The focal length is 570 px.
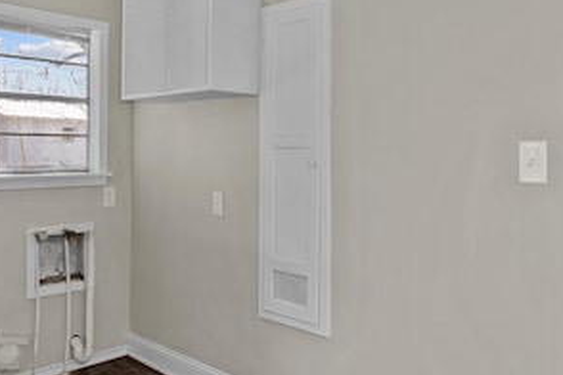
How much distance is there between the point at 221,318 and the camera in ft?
10.5

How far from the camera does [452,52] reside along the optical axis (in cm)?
217

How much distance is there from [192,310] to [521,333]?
6.32 ft

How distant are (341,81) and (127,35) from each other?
54.2 inches

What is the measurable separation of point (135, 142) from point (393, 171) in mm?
2042

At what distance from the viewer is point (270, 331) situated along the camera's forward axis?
294 cm

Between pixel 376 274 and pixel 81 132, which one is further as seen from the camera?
pixel 81 132

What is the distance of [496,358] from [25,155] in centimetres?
279

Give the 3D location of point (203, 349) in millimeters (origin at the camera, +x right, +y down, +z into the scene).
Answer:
(-448, 920, 3326)

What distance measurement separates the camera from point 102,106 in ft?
12.0

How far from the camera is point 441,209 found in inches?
88.3

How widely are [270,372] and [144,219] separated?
1.37 m

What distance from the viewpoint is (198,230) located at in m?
3.34

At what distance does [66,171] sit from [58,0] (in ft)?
3.46

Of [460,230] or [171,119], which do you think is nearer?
[460,230]

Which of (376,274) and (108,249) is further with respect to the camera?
(108,249)

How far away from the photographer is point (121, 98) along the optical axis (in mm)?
3495

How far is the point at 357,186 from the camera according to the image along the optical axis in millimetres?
2513

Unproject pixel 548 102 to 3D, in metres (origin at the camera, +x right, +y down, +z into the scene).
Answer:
(0.90, -0.29, 1.94)

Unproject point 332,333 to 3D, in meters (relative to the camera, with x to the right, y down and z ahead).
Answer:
(0.23, 0.66, 2.65)

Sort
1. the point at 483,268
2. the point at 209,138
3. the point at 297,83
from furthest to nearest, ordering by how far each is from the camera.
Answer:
the point at 209,138 > the point at 297,83 > the point at 483,268

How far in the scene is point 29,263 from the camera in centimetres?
336

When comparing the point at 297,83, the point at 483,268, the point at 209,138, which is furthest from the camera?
the point at 209,138
